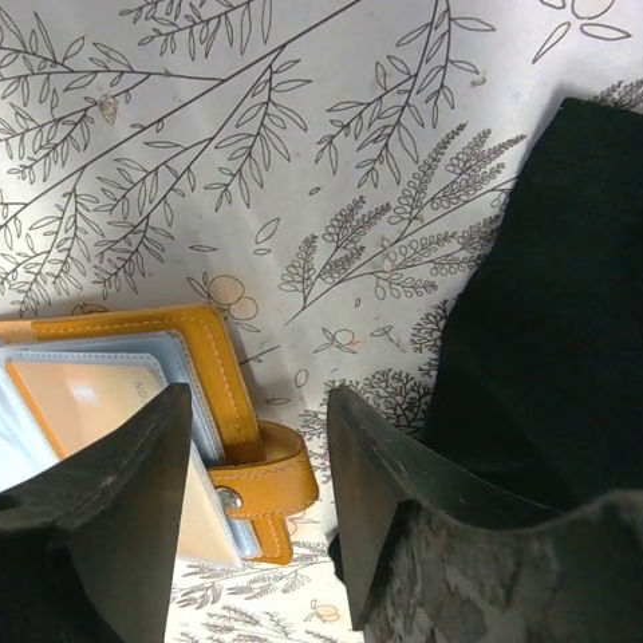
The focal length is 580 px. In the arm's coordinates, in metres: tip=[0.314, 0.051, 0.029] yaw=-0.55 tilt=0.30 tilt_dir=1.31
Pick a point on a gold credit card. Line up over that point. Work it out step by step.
Gold credit card: at (83, 398)
Going straight down, the gripper lands at: (267, 340)
Error right in the image ≈ -0.052 m
Error up in the image ≈ -0.012 m
Image right, in the arm's axes = (cos(yaw), sin(yaw)) = (cos(-0.55), sin(-0.55)) = (0.853, -0.523)
Image up, in the arm's axes = (-sin(yaw), cos(yaw)) = (0.523, 0.853)
Move = error right × image right + error up × image up = -0.052 × (0.853, -0.523) + (-0.012) × (0.523, 0.853) = (-0.051, 0.017) m
New position = tip + move = (0.314, 0.051) + (-0.051, 0.017) = (0.263, 0.068) m
Distance to move = √((-0.051)² + 0.017²) = 0.054 m
Lined up before the move (within 0.02 m)? 0.054 ≥ 0.02, so no
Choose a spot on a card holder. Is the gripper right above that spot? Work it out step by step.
Card holder: at (253, 452)
Going straight down, the gripper lands at: (267, 340)
Error right in the image ≈ -0.002 m
Error up in the image ≈ -0.027 m
Image right, in the arm's axes = (cos(yaw), sin(yaw)) = (cos(-0.55), sin(-0.55)) = (0.853, -0.523)
Image up, in the arm's axes = (-sin(yaw), cos(yaw)) = (0.523, 0.853)
Move = error right × image right + error up × image up = -0.002 × (0.853, -0.523) + (-0.027) × (0.523, 0.853) = (-0.016, -0.022) m
New position = tip + move = (0.314, 0.051) + (-0.016, -0.022) = (0.298, 0.029) m
Distance to move = √((-0.016)² + (-0.022)²) = 0.027 m
Lined up (within 0.02 m)? 0.027 ≥ 0.02, so no
